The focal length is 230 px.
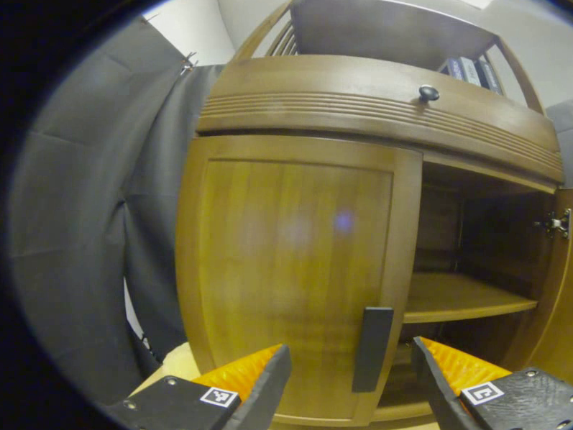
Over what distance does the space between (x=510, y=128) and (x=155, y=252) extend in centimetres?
105.5

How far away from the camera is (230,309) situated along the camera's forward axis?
24.3 cm

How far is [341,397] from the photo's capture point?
0.725 ft

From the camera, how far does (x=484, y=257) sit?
37.9 cm

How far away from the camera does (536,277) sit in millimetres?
193

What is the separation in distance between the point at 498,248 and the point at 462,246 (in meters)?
0.165

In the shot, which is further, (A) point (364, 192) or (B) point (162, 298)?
(B) point (162, 298)

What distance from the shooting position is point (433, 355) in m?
0.089

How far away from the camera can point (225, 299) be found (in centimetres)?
24.4

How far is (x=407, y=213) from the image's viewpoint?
0.706 feet

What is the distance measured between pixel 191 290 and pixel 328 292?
0.166 meters

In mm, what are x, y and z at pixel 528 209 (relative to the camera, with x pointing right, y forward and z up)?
(428, 242, 24)

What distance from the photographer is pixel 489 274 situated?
0.345 metres

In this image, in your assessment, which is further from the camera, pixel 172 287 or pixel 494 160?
pixel 172 287

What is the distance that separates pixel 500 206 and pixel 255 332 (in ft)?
1.767

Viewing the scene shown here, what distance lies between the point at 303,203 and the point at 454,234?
0.544 meters

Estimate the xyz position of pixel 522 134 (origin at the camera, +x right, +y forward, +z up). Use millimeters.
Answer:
(336, 184, 157)

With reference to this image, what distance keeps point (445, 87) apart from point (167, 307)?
3.567 feet

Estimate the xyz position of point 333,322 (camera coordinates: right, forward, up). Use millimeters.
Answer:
(47, 225, -135)

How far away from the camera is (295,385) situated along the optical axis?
0.759 ft

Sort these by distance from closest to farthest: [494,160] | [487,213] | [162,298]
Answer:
[494,160]
[487,213]
[162,298]

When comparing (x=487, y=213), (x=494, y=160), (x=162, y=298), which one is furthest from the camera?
(x=162, y=298)

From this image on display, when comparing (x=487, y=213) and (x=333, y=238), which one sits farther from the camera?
(x=487, y=213)
